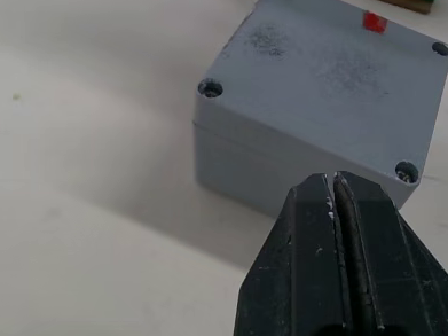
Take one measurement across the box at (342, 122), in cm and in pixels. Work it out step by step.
True span ≈ 7.1 cm
Edge pixels: (210, 68), (427, 157)
Span in pixels = √((427 - 210)² + (157 - 68)²) = 235 px
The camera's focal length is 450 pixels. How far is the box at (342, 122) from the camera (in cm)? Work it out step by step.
Depth = focal length × true span / span in pixels = 450 × 7.1 / 235 = 13.6 cm
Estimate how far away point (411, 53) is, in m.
0.162
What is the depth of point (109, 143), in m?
0.173
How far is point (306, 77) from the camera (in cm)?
14.5
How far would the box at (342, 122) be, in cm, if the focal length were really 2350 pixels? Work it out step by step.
Depth = focal length × true span / span in pixels = 2350 × 7.1 / 235 = 71.0 cm
